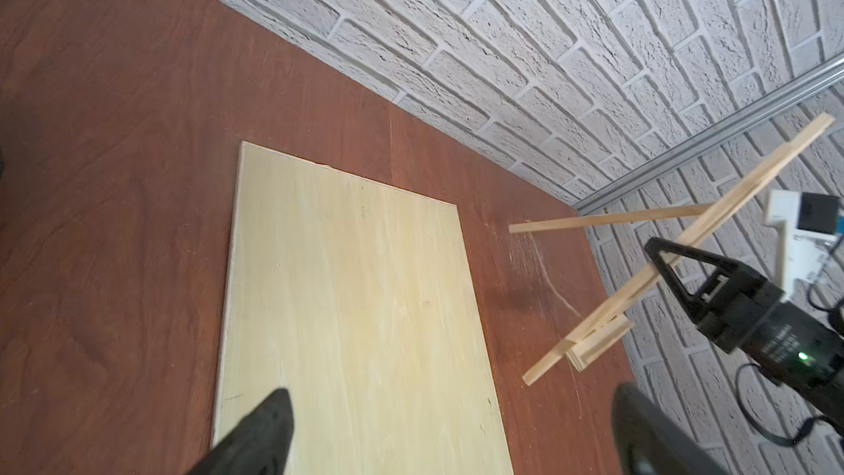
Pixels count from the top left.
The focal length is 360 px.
forward distance from the fingertips along the gripper's axis to the easel near 601,341 = 24.8 cm
the easel near 601,341 horizontal side vs hand = right
